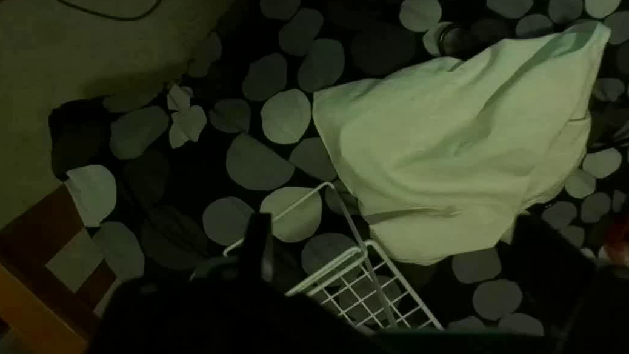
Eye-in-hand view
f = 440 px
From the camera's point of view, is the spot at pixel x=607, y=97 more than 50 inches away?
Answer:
No.
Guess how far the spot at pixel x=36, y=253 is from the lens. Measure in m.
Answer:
0.647 meters.
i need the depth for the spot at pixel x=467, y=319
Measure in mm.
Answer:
716 millimeters.
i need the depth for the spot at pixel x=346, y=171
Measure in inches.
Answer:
23.6 inches.
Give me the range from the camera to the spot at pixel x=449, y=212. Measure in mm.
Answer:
595 millimeters.
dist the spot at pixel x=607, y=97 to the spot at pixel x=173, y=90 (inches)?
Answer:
23.7 inches.
